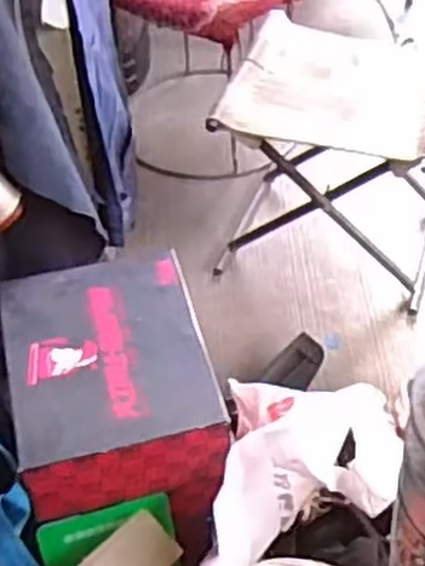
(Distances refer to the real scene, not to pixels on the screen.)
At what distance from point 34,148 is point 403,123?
1.323 feet

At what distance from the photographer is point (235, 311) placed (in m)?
1.10

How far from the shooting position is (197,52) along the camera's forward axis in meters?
1.41

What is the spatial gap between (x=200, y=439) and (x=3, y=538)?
0.17 metres

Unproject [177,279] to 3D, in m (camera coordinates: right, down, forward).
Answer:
(-0.031, -0.002, 0.826)

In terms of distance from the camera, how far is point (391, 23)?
1.51 meters

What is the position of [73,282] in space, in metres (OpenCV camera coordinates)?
(-0.125, 0.000, 0.832)

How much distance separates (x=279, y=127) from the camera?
0.97 metres

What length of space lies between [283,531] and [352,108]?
1.572ft

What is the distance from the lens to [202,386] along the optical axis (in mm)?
741

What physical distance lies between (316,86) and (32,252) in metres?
0.37

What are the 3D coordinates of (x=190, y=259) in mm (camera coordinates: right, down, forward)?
(-26, -29, 1128)

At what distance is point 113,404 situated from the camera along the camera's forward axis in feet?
2.41

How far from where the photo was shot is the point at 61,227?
0.91 metres

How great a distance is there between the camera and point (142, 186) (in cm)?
124.8

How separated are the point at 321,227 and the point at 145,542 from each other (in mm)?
552

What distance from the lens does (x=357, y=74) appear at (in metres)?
1.02
